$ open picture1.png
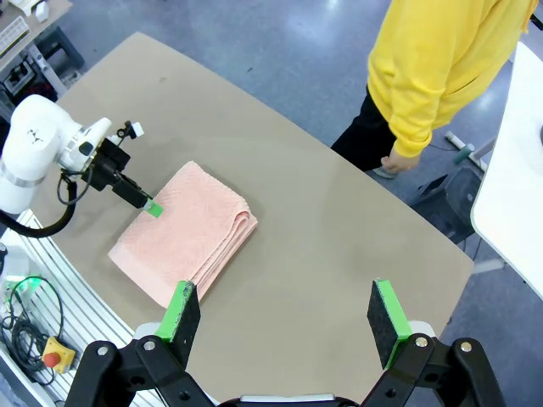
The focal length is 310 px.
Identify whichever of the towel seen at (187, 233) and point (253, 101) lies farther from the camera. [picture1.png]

Point (253, 101).

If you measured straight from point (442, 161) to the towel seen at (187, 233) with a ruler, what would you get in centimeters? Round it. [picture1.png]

175 cm.

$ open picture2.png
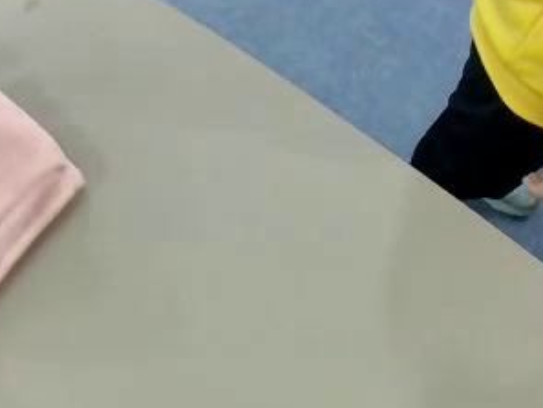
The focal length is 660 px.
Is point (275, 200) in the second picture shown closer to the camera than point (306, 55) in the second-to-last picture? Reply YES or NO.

YES.

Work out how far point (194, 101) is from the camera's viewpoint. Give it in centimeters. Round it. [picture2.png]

74 cm.

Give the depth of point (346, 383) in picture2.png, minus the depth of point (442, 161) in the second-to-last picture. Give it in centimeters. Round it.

-113 cm.

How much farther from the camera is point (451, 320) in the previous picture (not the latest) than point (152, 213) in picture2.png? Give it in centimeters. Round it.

81 cm.

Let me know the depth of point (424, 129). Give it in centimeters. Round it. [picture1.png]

63 cm.

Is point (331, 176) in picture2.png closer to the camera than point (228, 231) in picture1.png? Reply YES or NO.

NO.

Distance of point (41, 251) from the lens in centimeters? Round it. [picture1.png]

73 cm.

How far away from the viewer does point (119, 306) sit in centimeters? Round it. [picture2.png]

64 cm.

